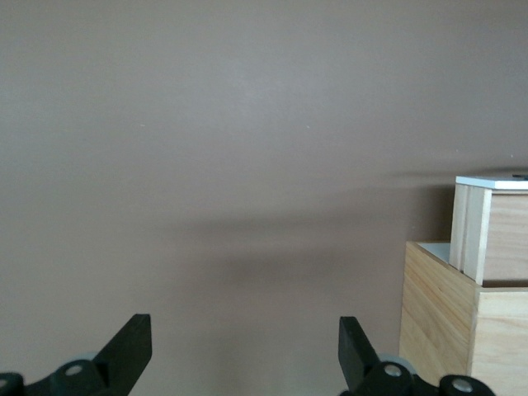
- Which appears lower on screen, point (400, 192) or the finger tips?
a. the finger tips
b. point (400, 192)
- a. the finger tips
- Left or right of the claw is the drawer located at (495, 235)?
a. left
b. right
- b. right
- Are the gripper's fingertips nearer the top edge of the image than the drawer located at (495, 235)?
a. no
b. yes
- a. no
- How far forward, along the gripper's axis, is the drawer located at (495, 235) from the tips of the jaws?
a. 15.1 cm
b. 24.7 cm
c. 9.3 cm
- b. 24.7 cm
